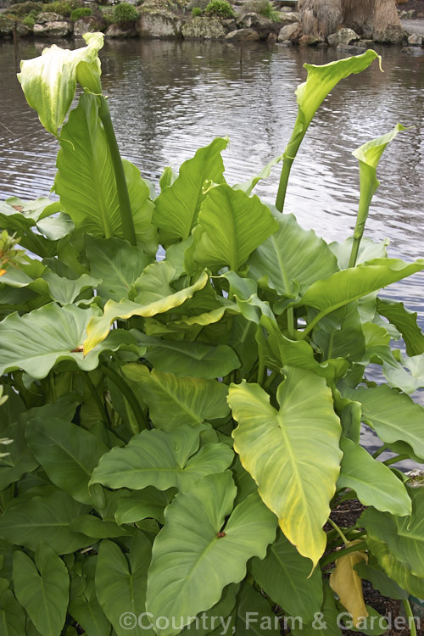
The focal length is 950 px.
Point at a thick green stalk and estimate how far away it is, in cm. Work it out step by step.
Location: (119, 173)
Endpoints: (102, 95), (132, 244)
Size in pixels = sqrt((132 - 102)^2 + (244 - 95)^2) = 152 px
True size ≈ 35.2 cm
Depth = focal length * true size / size in pixels = 950 * 35.2 / 152 = 220.0 cm
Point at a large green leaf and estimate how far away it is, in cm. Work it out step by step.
Location: (291, 452)
Endpoints: (286, 369), (315, 564)
Size in pixels = sqrt((315 - 286)^2 + (564 - 369)^2) = 197 px
True size ≈ 38.6 cm
Depth = focal length * true size / size in pixels = 950 * 38.6 / 197 = 186.1 cm
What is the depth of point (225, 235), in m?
2.075
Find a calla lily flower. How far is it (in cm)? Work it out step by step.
Location: (60, 79)
Endpoints: (33, 108), (102, 33)
Size in pixels = sqrt((102 - 33)^2 + (108 - 33)^2) = 102 px
True size ≈ 21.1 cm
Depth = focal length * true size / size in pixels = 950 * 21.1 / 102 = 196.5 cm
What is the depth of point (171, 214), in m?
2.353
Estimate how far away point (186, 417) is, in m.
2.141
